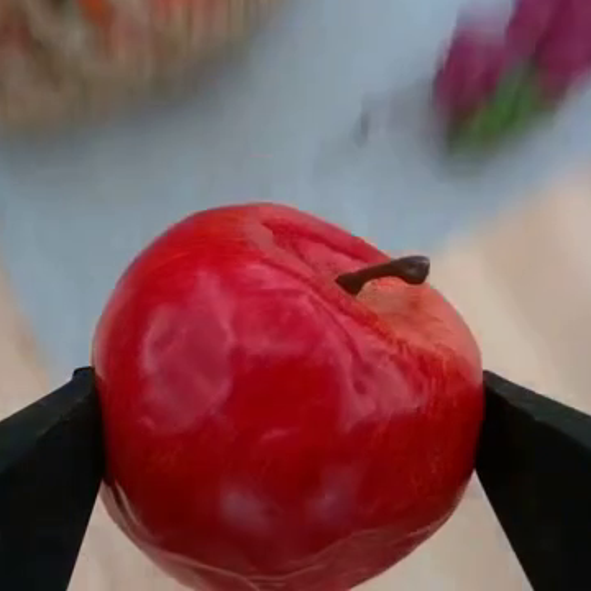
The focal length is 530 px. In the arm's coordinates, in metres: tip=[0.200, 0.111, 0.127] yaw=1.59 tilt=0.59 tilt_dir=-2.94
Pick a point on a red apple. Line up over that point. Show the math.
Red apple: pixel (288, 399)
Going straight down, the gripper lands at: (293, 390)
Gap right in the picture ≈ 0.000 m
Gap up in the picture ≈ -0.003 m
Picture right, in the arm's axes = (cos(yaw), sin(yaw)) = (cos(1.59), sin(1.59)) = (-0.019, 1.000)
Picture up, in the arm's axes = (-sin(yaw), cos(yaw)) = (-1.000, -0.019)
Move = gap right · picture right + gap up · picture up = 0.000 · (-0.019, 1.000) + (-0.003) · (-1.000, -0.019) = (0.003, 0.000) m
Target = tip + move = (0.200, 0.111) + (0.003, 0.000) = (0.203, 0.111) m
Length of the move = √(0.003² + 0.000²) = 0.003 m
Lined up to begin with (within 0.02 m)? 0.003 < 0.02, so yes
